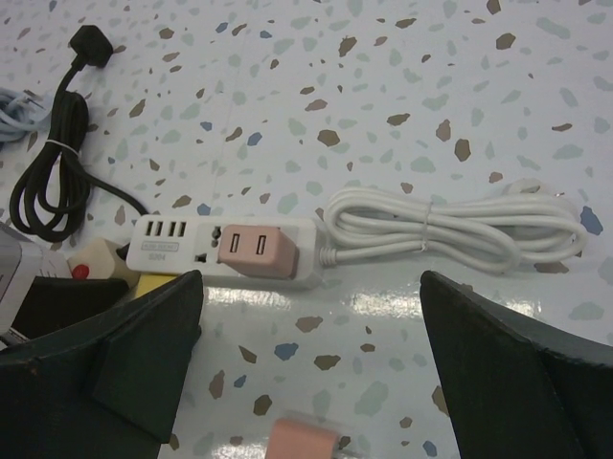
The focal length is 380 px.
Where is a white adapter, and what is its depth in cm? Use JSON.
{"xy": [169, 244], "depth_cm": 30.1}
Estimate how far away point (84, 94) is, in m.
0.427
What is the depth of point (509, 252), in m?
0.236
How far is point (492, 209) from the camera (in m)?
0.239
